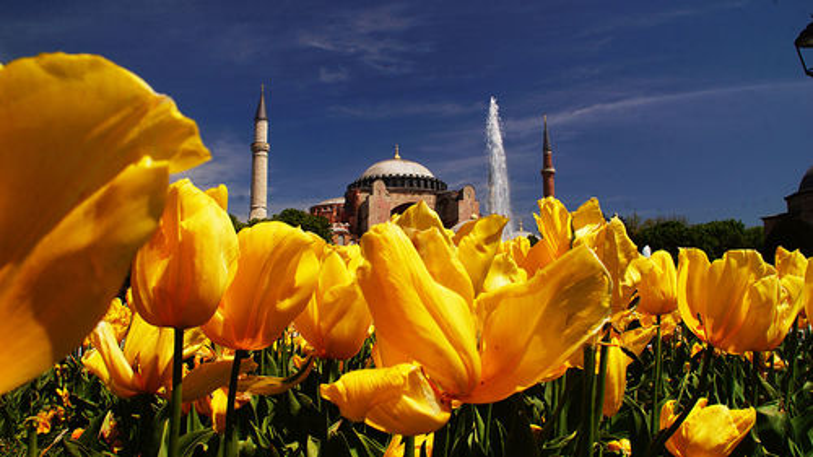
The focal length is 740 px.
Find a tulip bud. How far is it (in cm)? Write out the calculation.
Position in the image: (186, 261)
Edge pixels: (166, 326), (204, 192)
Apparent size = √((204 - 166)² + (326 - 192)²) = 139 px
True size ≈ 6.0 cm
Depth = focal length × true size / apparent size = 740 × 6.0 / 139 = 31.9 cm
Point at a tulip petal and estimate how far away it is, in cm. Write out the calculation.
Position in the image: (417, 311)
Edge pixels: (366, 233), (469, 389)
Apparent size = √((469 - 366)² + (389 - 233)²) = 187 px
True size ≈ 8.0 cm
Depth = focal length × true size / apparent size = 740 × 8.0 / 187 = 31.7 cm
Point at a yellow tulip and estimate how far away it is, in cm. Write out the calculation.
Position in the image: (462, 326)
Edge pixels: (322, 387), (608, 280)
Apparent size = √((608 - 322)² + (387 - 280)²) = 305 px
True size ≈ 13.1 cm
Depth = focal length × true size / apparent size = 740 × 13.1 / 305 = 31.8 cm
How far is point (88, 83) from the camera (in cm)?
30.8
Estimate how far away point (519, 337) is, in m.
0.317
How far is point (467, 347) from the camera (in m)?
0.317
